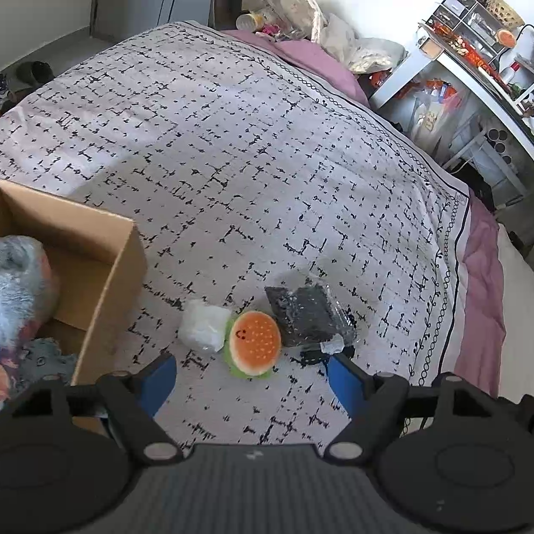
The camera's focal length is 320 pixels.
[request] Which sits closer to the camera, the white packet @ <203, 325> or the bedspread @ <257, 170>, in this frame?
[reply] The white packet.
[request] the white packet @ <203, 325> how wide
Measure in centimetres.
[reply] 4.0 cm.
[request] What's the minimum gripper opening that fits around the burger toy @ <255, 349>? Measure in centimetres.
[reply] 4.9 cm.
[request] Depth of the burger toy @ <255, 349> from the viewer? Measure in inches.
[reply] 10.3 in.
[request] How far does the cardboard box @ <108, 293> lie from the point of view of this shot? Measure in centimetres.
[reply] 19.3 cm.
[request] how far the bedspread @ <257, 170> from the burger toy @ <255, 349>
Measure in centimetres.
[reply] 23.5 cm.
